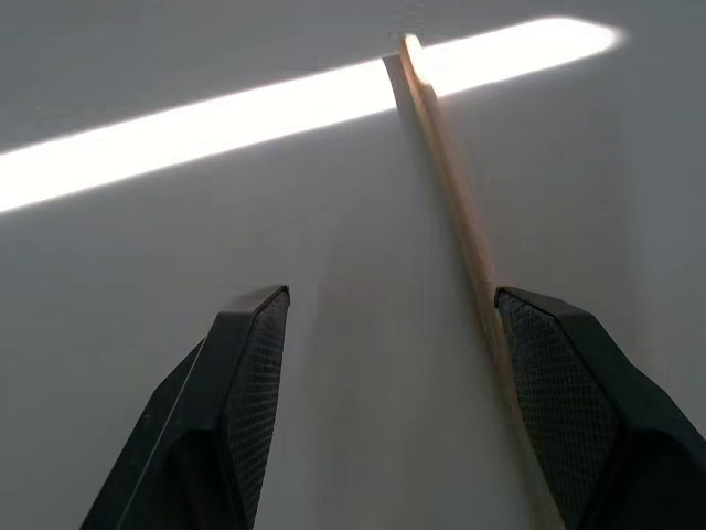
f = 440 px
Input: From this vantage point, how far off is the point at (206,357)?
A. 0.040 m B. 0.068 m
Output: B
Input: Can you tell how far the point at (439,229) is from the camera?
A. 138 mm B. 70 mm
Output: A
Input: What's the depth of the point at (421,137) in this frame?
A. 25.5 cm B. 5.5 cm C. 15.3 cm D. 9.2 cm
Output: C
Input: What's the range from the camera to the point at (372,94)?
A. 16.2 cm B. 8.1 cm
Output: A
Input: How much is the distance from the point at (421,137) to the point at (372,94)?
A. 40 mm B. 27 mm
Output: B
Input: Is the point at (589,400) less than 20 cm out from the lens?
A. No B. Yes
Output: B
